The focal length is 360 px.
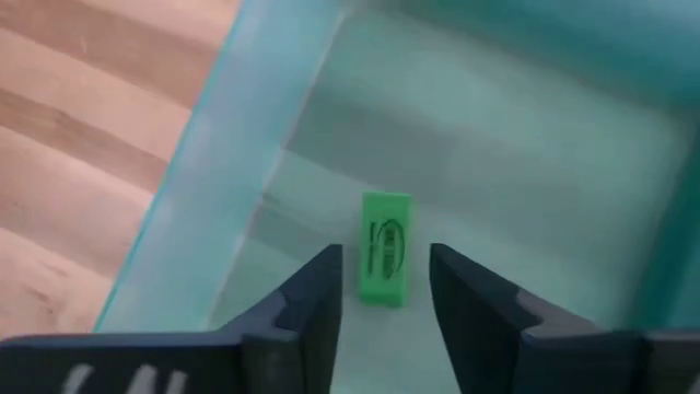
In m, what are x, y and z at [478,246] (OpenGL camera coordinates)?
(0.055, -0.022, -0.160)

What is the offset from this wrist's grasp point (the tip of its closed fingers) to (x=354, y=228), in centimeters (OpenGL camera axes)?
(-1.2, 0.5, -5.3)

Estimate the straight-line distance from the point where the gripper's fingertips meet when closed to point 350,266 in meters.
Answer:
0.055

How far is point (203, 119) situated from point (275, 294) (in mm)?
127

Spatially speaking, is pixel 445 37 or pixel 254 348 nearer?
pixel 254 348

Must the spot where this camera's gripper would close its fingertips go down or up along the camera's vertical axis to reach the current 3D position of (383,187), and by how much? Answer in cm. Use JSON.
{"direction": "up", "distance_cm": 2.3}

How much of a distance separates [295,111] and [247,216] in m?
0.054

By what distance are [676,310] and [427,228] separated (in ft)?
0.340

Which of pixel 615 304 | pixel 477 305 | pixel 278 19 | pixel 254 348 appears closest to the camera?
pixel 254 348

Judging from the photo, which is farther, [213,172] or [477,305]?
[213,172]

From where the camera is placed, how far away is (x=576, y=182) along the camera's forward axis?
0.159 meters

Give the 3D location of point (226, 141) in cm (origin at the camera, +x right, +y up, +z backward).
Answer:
(-6.2, 2.7, -16.8)

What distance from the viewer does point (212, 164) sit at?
0.167m

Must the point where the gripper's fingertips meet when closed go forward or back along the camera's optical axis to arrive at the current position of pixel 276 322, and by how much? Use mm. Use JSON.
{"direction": "back", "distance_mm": 49}

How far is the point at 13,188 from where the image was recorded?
16.9cm

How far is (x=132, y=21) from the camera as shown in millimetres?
175

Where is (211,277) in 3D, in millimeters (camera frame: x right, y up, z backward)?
(-67, -37, -162)

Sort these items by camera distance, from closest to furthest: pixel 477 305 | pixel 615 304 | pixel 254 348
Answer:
pixel 254 348, pixel 477 305, pixel 615 304

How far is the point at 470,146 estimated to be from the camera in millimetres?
164

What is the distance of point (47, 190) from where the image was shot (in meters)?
0.169

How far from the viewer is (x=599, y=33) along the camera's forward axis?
0.152 meters

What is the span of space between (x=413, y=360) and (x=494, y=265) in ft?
0.182

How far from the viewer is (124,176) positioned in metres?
0.168

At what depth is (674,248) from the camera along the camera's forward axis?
0.149 meters

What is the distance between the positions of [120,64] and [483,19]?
177 millimetres

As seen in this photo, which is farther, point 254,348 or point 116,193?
point 116,193

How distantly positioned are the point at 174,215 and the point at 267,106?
6.7 centimetres
